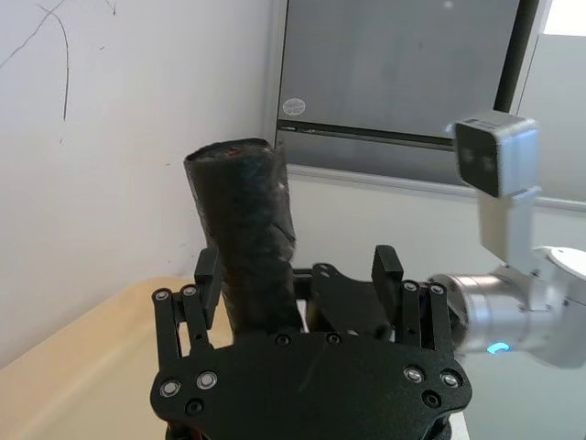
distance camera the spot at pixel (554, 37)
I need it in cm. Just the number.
93.0
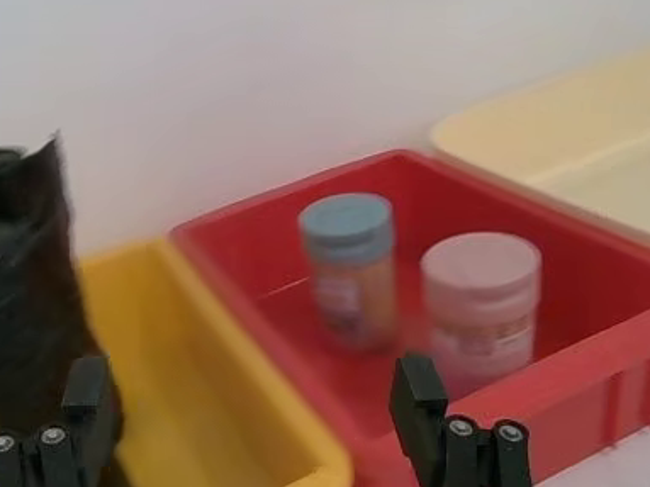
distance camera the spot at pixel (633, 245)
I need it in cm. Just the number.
33.2
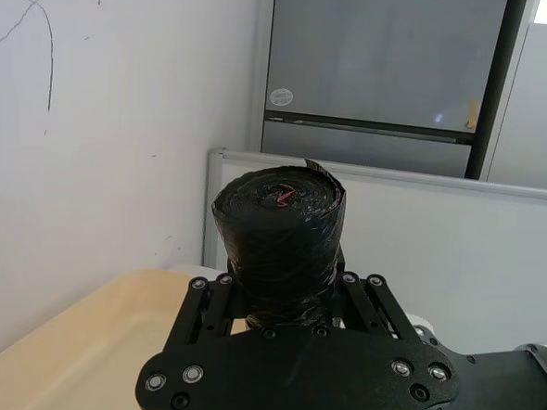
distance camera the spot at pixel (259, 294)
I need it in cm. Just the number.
13.9
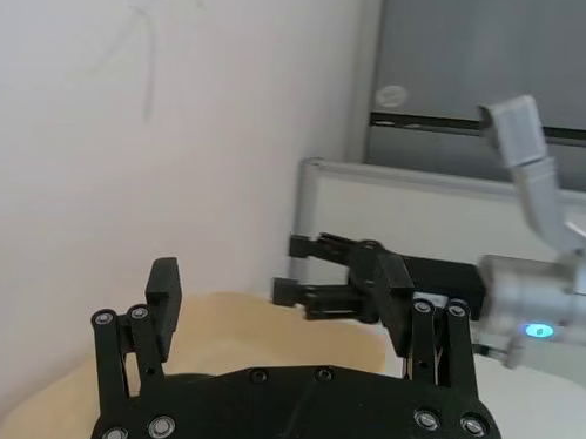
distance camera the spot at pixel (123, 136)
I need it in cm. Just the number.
47.8
